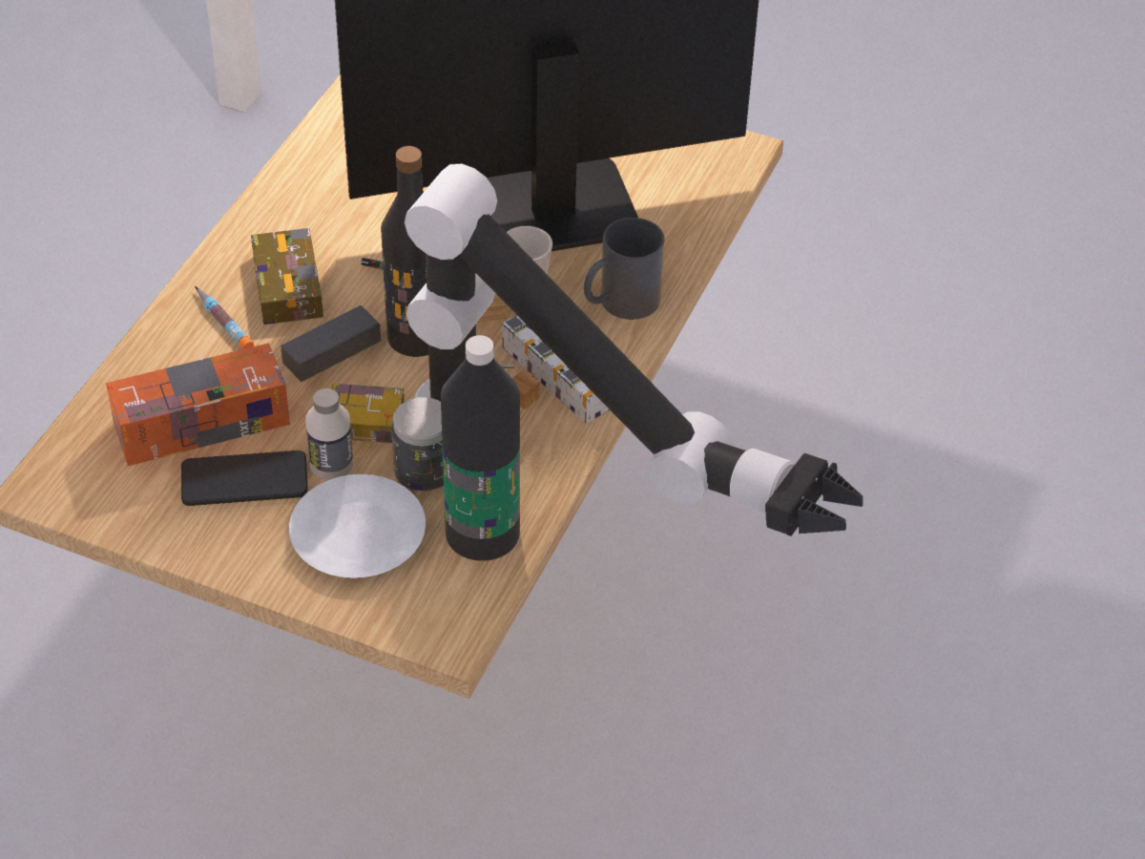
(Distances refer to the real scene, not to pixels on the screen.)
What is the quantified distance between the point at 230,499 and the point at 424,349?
334mm

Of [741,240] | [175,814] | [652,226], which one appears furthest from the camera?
[741,240]

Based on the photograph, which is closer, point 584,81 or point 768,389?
point 584,81

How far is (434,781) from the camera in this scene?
3.129m

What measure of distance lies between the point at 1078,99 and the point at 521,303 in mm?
2070

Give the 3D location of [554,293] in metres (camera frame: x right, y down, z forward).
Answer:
(-0.020, -0.154, 2.496)

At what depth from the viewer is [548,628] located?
10.892 feet

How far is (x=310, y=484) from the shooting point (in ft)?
8.675

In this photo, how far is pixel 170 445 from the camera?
2.659 metres

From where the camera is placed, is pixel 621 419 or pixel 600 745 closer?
pixel 621 419

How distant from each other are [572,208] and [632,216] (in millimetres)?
81

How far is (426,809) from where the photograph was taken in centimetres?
309.6

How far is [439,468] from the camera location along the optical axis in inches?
102.84

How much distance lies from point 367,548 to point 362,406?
0.207 m

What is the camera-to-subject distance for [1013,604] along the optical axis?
3.369 meters

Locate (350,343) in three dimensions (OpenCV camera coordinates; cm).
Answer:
(-28.0, -10.9, 277.4)

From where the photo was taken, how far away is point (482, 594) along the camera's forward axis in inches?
99.77
